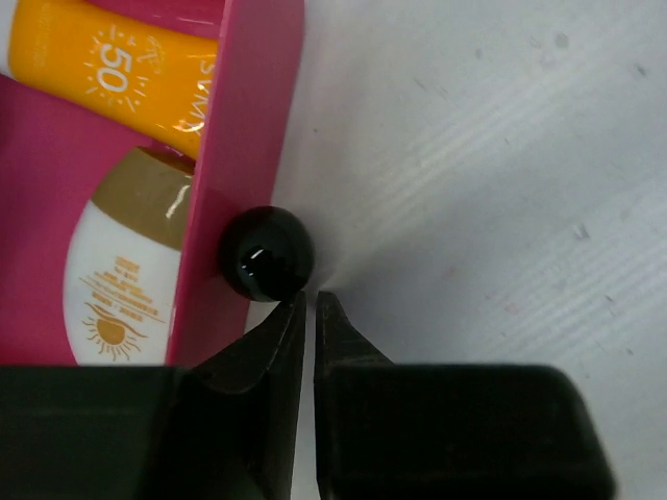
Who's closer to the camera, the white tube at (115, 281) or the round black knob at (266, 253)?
round black knob
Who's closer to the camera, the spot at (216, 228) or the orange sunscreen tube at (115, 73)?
spot at (216, 228)
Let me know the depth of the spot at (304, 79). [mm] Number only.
143
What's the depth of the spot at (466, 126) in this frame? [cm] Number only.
12.8
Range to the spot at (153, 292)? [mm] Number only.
136
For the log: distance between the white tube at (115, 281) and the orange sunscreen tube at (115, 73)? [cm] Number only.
7.0
